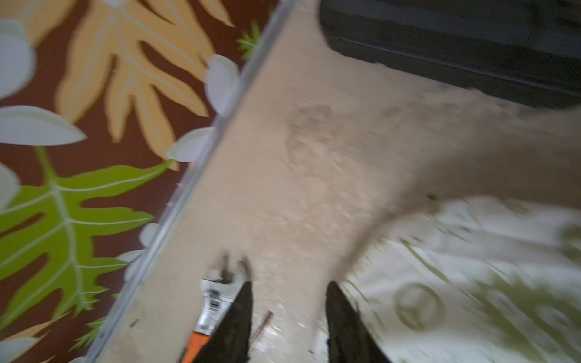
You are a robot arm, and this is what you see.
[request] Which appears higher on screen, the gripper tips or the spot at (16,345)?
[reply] the gripper tips
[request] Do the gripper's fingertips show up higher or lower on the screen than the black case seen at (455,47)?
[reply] lower
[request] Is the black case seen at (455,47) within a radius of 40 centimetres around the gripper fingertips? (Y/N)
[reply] Y
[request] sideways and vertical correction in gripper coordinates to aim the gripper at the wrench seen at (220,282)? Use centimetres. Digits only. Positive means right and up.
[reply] [-7.8, -11.6]
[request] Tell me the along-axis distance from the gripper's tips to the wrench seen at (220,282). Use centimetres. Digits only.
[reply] 9.5
